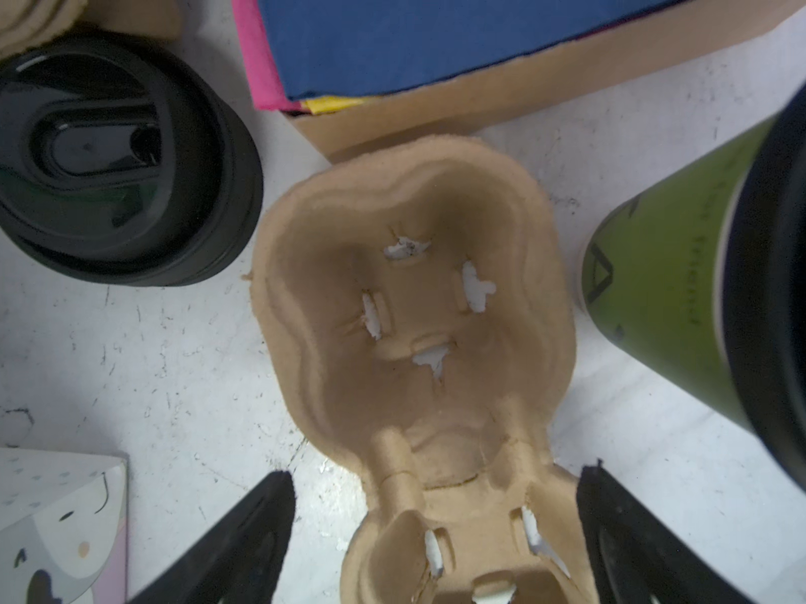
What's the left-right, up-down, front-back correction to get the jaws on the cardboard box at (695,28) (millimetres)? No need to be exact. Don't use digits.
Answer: ninety-three millimetres to the right, one hundred fourteen millimetres up, eighty-seven millimetres forward
